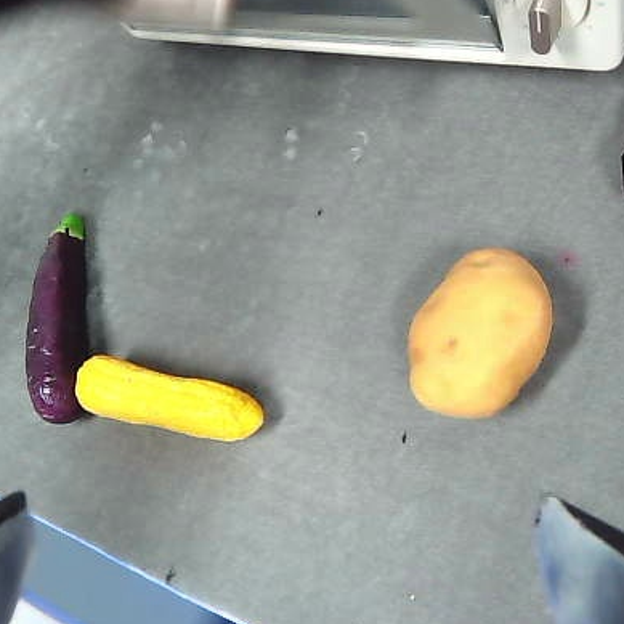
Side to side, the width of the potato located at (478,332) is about 8.8 centimeters.
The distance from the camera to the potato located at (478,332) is 35.2 centimeters.
